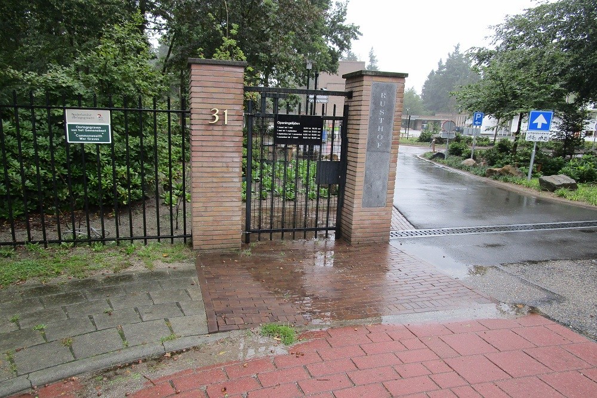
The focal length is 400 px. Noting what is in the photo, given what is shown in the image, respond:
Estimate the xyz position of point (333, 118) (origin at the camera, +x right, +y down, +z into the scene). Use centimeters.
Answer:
(52, -120, 598)

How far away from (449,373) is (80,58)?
7.75 metres

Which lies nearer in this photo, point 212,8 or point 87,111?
point 87,111

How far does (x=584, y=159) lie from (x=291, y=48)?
465 inches

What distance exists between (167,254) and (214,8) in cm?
1102

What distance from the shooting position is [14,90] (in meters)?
4.49

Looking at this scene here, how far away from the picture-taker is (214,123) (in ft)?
17.5

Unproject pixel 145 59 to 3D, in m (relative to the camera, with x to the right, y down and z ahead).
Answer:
(-3.02, -2.74, 7.92)

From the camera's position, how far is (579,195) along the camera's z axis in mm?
11250

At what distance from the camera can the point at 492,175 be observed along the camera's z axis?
51.3 feet

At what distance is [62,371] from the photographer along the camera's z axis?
302 centimetres

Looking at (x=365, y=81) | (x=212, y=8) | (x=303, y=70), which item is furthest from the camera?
(x=303, y=70)

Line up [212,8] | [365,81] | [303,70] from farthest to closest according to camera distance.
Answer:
[303,70], [212,8], [365,81]

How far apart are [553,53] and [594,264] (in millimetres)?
12496

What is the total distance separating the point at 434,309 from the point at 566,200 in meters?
9.21

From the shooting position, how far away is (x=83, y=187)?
22.3 feet

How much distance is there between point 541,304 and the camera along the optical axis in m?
4.51

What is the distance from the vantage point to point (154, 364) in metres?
3.20

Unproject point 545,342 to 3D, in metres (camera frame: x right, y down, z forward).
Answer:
(2.28, 1.33, 3.70)

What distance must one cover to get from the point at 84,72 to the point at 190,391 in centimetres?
635

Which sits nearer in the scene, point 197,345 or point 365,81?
point 197,345

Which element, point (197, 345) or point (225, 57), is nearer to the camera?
point (197, 345)

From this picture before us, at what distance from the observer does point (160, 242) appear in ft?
19.2
